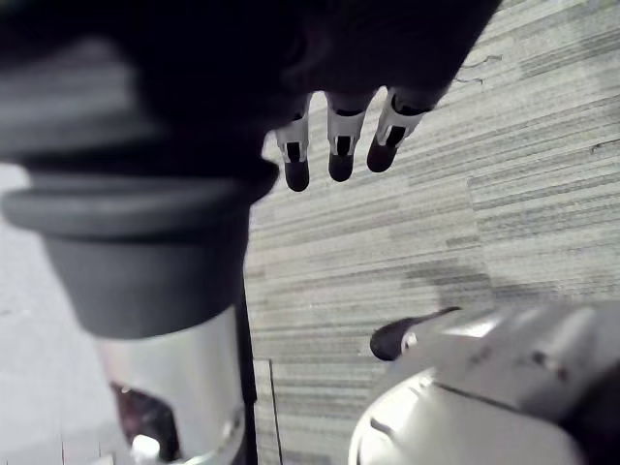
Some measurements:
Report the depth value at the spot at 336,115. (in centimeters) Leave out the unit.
13.1
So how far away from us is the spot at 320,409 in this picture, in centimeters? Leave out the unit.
66.2
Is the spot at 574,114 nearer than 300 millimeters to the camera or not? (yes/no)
No.
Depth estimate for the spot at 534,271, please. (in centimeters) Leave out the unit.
50.5
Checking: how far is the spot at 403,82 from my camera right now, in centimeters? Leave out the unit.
6.6
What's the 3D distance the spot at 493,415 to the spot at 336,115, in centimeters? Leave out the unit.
16.5
